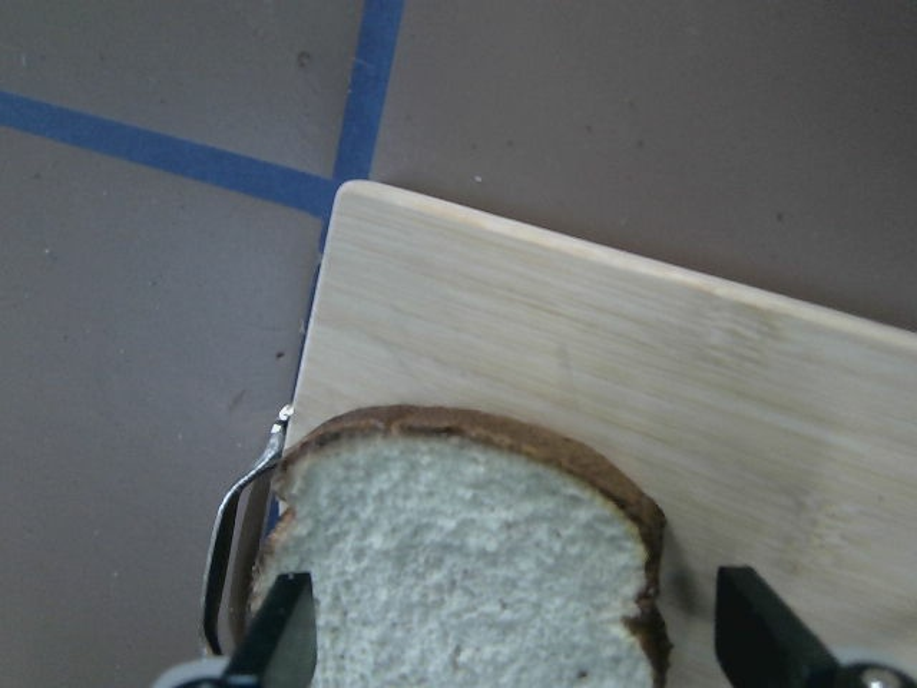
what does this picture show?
A slice of bread on a light wooden board, with two dark gripper tips at the bottom edge of the frame.

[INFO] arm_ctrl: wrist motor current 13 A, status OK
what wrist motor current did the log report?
13 A

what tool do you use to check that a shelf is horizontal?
A spirit level

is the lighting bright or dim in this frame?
It's fairly dim, with the surface at the upper right especially dark.

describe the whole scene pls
A slice of bread with a brown crust sits on a pale wooden board with a metal handle at its left edge. The board rests on a grey-brown surface marked with strips of blue tape. Dark gripper tips poke in at the bottom left and bottom right.

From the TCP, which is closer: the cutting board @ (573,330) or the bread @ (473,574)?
bread

